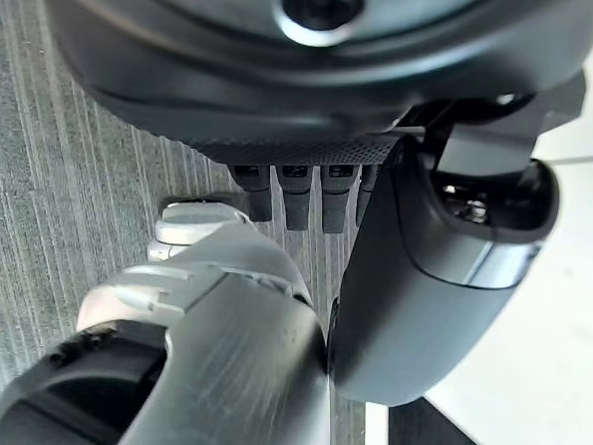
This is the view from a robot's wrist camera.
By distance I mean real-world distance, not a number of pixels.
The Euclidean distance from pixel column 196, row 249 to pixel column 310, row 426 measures 7.6 cm.
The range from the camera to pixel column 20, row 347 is 57.7 cm.
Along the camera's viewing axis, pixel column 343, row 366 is 7.9 cm out.
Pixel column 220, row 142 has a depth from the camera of 9.4 cm.
